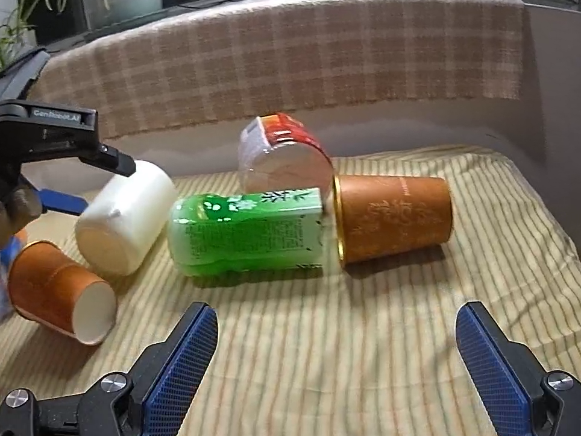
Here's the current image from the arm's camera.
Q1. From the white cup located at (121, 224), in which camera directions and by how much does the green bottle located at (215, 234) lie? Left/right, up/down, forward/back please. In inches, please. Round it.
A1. 3 to the right; 0 down; 0 back

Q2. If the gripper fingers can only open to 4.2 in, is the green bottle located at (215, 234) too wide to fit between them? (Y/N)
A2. N

